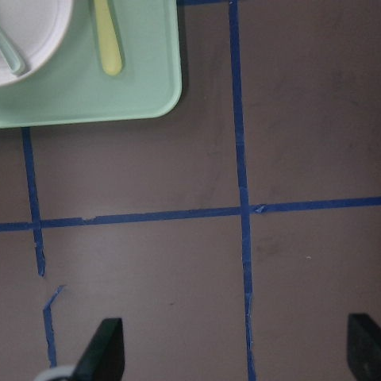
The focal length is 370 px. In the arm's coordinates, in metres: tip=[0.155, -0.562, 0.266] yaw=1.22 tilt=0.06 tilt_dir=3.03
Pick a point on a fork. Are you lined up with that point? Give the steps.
Fork: pixel (106, 40)
Where the gripper would land: (221, 230)
Gap right in the picture ≈ -0.119 m
Gap up in the picture ≈ 0.210 m
Picture right, in the arm's axes = (cos(yaw), sin(yaw)) = (cos(1.22), sin(1.22)) = (0.344, 0.939)
Picture up, in the arm's axes = (-sin(yaw), cos(yaw)) = (-0.939, 0.344)
Move = gap right · picture right + gap up · picture up = -0.119 · (0.344, 0.939) + 0.210 · (-0.939, 0.344) = (-0.238, -0.040) m
New position = tip + move = (0.155, -0.562) + (-0.238, -0.040) = (-0.083, -0.602) m
Length of the move = √((-0.238)² + (-0.040)²) = 0.241 m
Lined up (within 0.02 m)? 0.241 ≥ 0.02, so no
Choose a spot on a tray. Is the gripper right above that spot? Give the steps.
Tray: pixel (110, 104)
Where the gripper would land: (221, 230)
Gap right in the picture ≈ -0.121 m
Gap up in the picture ≈ 0.145 m
Picture right, in the arm's axes = (cos(yaw), sin(yaw)) = (cos(1.22), sin(1.22)) = (0.344, 0.939)
Picture up, in the arm's axes = (-sin(yaw), cos(yaw)) = (-0.939, 0.344)
Move = gap right · picture right + gap up · picture up = -0.121 · (0.344, 0.939) + 0.145 · (-0.939, 0.344) = (-0.178, -0.064) m
New position = tip + move = (0.155, -0.562) + (-0.178, -0.064) = (-0.023, -0.626) m
Length of the move = √((-0.178)² + (-0.064)²) = 0.189 m
Lined up (within 0.02 m)? 0.189 ≥ 0.02, so no
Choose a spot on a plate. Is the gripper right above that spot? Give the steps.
Plate: pixel (38, 40)
Where the gripper would land: (221, 230)
Gap right in the picture ≈ -0.191 m
Gap up in the picture ≈ 0.211 m
Picture right, in the arm's axes = (cos(yaw), sin(yaw)) = (cos(1.22), sin(1.22)) = (0.344, 0.939)
Picture up, in the arm's axes = (-sin(yaw), cos(yaw)) = (-0.939, 0.344)
Move = gap right · picture right + gap up · picture up = -0.191 · (0.344, 0.939) + 0.211 · (-0.939, 0.344) = (-0.264, -0.107) m
New position = tip + move = (0.155, -0.562) + (-0.264, -0.107) = (-0.109, -0.669) m
Length of the move = √((-0.264)² + (-0.107)²) = 0.285 m
Lined up (within 0.02 m)? 0.285 ≥ 0.02, so no
